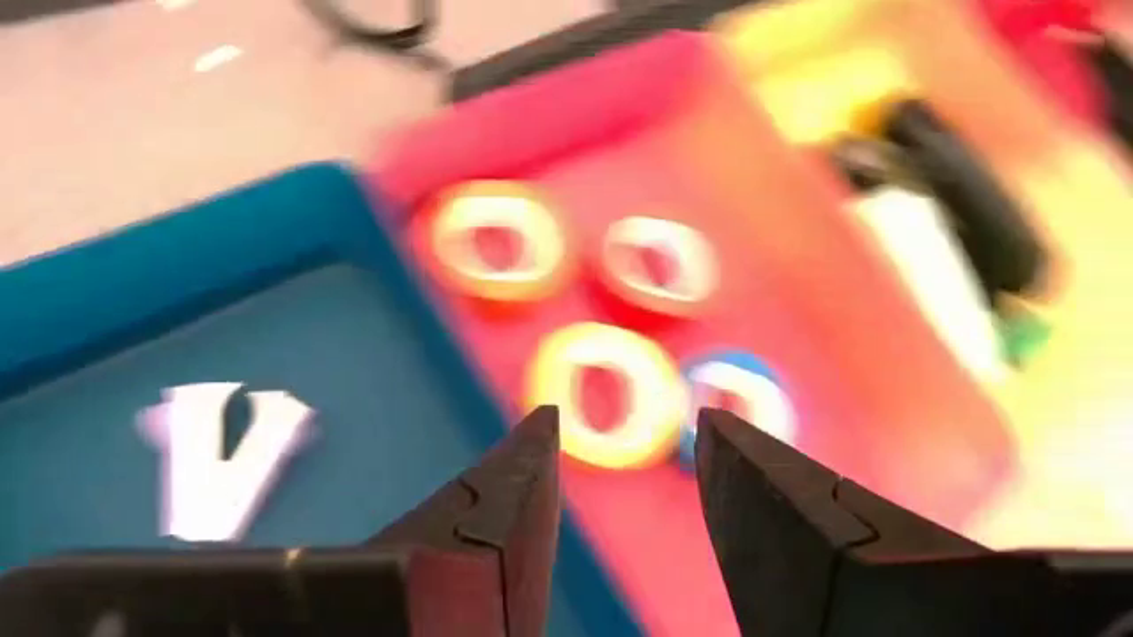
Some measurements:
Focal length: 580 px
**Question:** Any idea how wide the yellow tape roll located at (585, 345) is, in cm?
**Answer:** approximately 6.9 cm

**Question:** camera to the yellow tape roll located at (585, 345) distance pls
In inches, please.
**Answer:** approximately 9.9 in

